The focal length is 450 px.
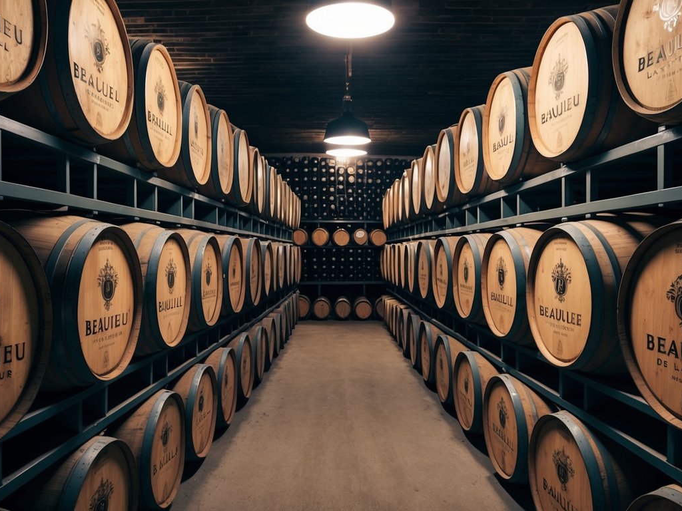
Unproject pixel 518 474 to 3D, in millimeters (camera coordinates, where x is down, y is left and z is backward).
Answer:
(1309, -1056, -2740)

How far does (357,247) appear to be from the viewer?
11187mm

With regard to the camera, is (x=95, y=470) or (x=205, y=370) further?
(x=205, y=370)

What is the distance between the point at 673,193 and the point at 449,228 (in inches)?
125

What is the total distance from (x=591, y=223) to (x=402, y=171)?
9.55 meters

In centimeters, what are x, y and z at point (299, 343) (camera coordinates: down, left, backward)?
(154, 73, -792)

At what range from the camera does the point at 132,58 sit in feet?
7.90

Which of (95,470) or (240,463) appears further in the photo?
(240,463)

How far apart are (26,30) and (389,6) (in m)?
2.23

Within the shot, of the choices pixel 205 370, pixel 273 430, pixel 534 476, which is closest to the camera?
pixel 534 476

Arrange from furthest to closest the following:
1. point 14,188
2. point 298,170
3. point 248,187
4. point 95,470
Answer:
1. point 298,170
2. point 248,187
3. point 95,470
4. point 14,188

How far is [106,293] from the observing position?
1.93 metres

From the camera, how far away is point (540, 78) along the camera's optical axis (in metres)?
2.58

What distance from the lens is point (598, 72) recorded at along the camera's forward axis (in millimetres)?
1997

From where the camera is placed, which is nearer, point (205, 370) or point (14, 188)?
point (14, 188)

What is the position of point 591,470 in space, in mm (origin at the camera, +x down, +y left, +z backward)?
(890, -1037, -1912)

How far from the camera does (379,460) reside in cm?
338

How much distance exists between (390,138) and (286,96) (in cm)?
332

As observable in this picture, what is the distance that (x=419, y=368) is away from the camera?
5.88m

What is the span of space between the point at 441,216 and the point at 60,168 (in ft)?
13.3

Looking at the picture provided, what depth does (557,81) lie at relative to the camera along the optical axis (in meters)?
2.37

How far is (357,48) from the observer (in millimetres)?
6039

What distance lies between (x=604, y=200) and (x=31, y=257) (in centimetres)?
230
